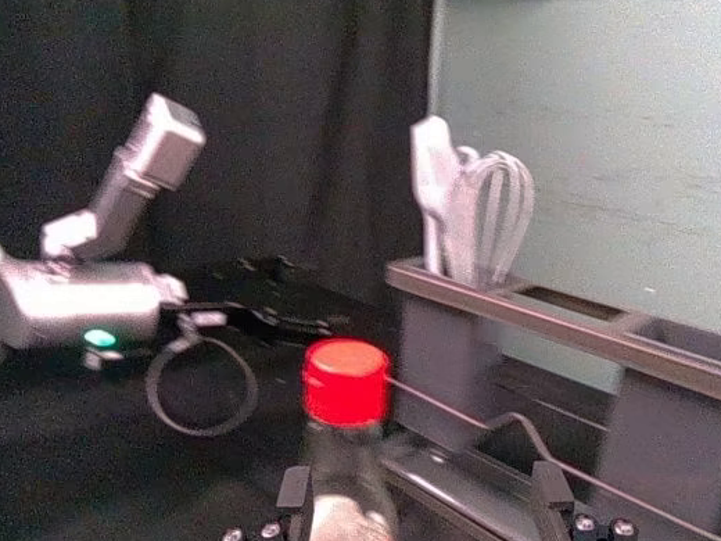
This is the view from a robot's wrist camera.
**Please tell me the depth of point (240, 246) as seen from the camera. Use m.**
Roughly 0.922 m from the viewpoint.

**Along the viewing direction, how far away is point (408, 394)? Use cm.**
Roughly 38.7 cm.

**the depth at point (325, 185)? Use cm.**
Maybe 96.4 cm.

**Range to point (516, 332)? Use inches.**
Somewhere near 37.5 in.

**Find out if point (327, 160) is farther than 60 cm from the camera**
Yes.

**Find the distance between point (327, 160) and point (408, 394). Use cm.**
The distance is about 63.4 cm.

